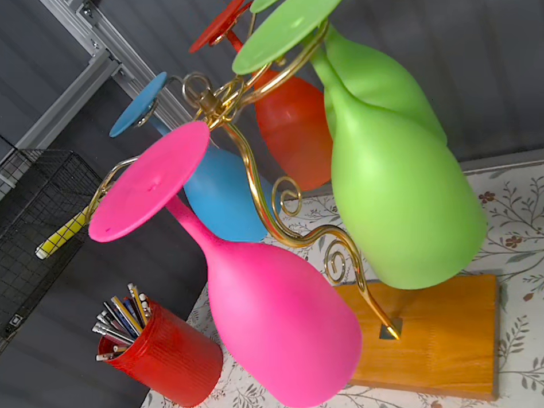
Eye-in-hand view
Q: Does the surface at column 408, row 31 lie farther from the camera than the surface at column 20, row 183? (yes/no)
A: no
Q: Is it more than 52 inches from the camera to the surface at column 143, row 66? (yes/no)
A: no
Q: Let me know the depth of the surface at column 513, row 28. Tell me briefly.
A: The depth is 16.8 inches.
